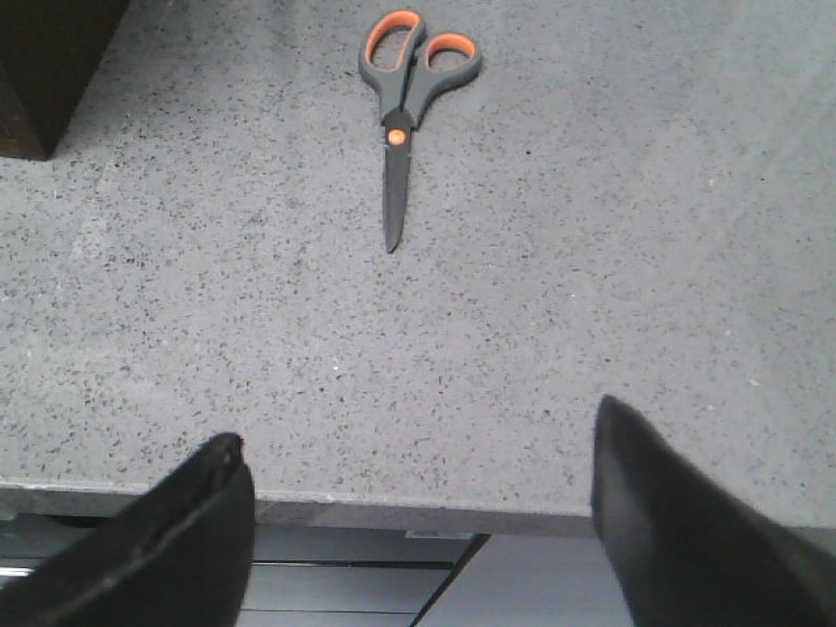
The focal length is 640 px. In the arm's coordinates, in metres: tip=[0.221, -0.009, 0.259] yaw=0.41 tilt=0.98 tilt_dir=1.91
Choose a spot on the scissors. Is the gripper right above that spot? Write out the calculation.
Scissors: at (401, 105)
Where the gripper would land: (391, 622)
Offset right in the image ≈ 0.003 m
Offset up in the image ≈ 0.282 m
Image right, in the arm's axes = (cos(yaw), sin(yaw)) = (cos(0.41), sin(0.41)) = (0.917, 0.399)
Image up, in the arm's axes = (-sin(yaw), cos(yaw)) = (-0.399, 0.917)
Move = offset right × image right + offset up × image up = 0.003 × (0.917, 0.399) + 0.282 × (-0.399, 0.917) = (-0.110, 0.260) m
Target = tip + move = (0.221, -0.009) + (-0.110, 0.260) = (0.111, 0.251) m
Distance to move = √((-0.110)² + 0.260²) = 0.282 m
Lined up (within 0.02 m)? 0.282 ≥ 0.02, so no
